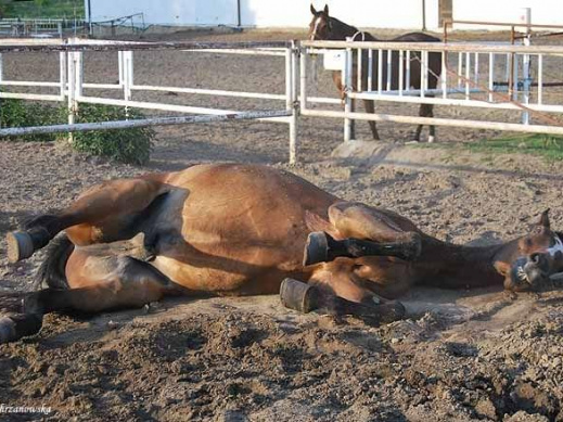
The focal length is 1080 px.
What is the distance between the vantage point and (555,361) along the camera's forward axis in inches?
167

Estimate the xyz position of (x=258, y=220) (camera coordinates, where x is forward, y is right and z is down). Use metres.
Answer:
(5.34, -0.11, 0.05)

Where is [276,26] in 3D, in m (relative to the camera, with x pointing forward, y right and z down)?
(39.84, -0.20, -6.83)

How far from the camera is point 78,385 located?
4.12 meters

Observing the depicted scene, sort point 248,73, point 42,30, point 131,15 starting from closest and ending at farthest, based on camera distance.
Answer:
point 248,73
point 42,30
point 131,15

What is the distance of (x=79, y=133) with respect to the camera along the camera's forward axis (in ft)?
34.1

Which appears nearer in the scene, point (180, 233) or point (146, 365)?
point (146, 365)

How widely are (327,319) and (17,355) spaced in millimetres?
1406

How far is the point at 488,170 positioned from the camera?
9.62 m

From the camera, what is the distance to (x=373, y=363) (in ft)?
14.0

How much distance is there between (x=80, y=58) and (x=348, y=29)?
4812 mm

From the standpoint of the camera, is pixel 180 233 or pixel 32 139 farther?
pixel 32 139

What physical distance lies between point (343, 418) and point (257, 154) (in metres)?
7.52

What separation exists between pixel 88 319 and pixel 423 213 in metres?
3.21

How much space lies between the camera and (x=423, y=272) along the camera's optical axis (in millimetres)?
5564

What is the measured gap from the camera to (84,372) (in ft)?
14.1

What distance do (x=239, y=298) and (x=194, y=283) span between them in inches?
9.4

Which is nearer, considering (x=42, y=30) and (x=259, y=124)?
(x=259, y=124)

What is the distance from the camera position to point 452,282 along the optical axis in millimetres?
5641

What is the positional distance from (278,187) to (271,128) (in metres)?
7.45

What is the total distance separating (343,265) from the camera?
5.23 m

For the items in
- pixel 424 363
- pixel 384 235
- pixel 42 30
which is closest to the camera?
pixel 424 363

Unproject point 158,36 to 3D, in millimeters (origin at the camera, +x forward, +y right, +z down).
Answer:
(39579, -4508, -6423)
